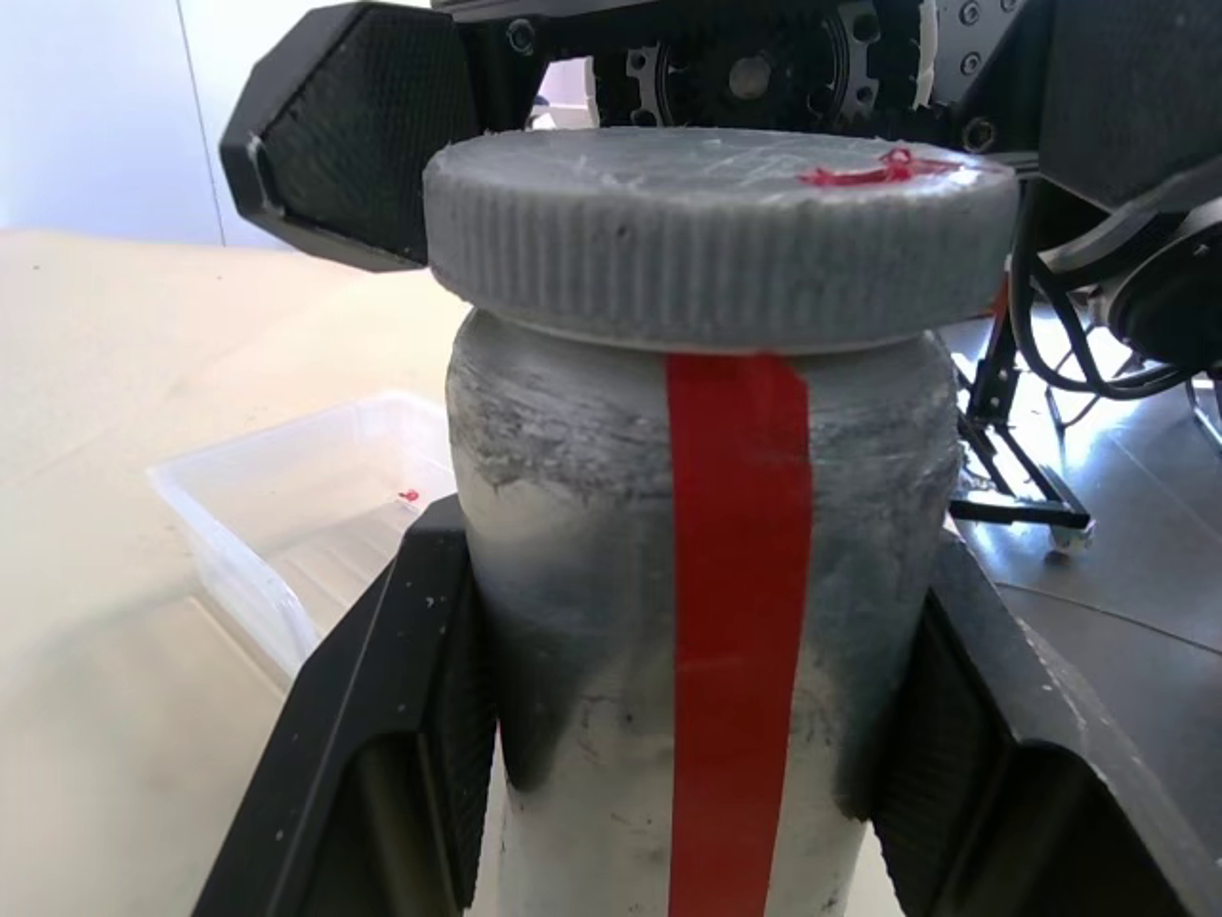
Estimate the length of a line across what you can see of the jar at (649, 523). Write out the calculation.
Actual span ≈ 4.1 cm
Endpoints: (466, 523), (940, 523)
Apparent span = 940 − 466 = 474 px
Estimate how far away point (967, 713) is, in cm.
6.0
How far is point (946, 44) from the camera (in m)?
0.105
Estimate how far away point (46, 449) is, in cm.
35.2
